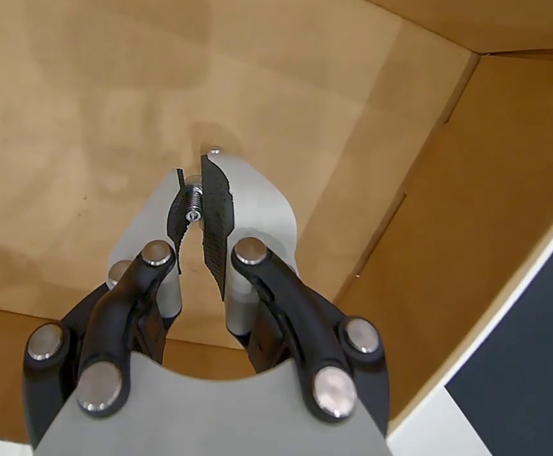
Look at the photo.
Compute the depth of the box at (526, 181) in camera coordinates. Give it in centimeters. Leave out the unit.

12.3

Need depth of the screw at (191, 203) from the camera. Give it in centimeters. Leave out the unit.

12.1

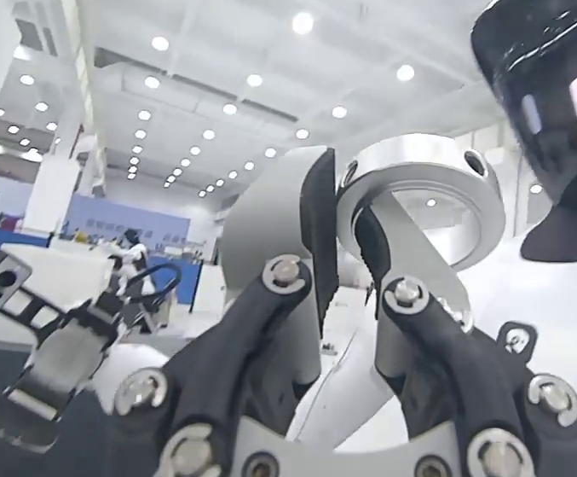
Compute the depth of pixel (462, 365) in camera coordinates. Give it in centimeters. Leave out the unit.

7.3

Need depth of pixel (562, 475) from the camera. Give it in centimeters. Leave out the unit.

6.2

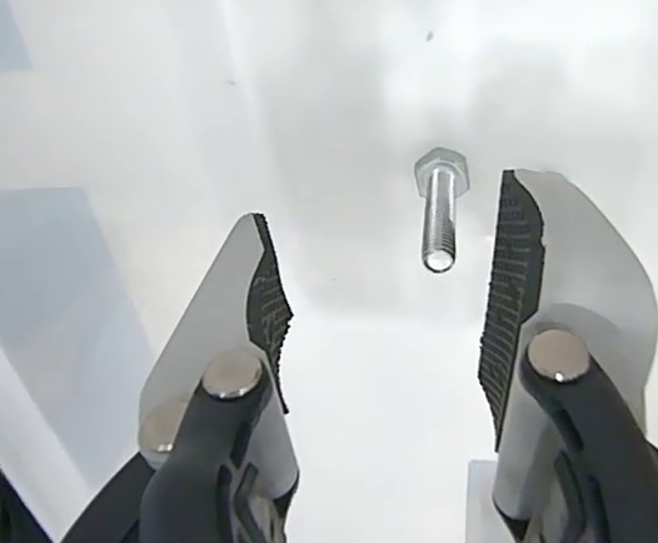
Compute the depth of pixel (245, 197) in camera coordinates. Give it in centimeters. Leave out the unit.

18.4

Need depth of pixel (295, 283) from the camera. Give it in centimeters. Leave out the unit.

20.1

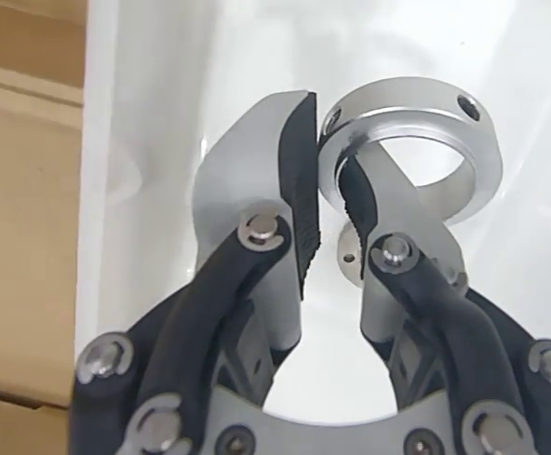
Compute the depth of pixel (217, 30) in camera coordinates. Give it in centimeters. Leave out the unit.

20.8

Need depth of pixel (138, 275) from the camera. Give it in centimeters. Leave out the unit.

24.5

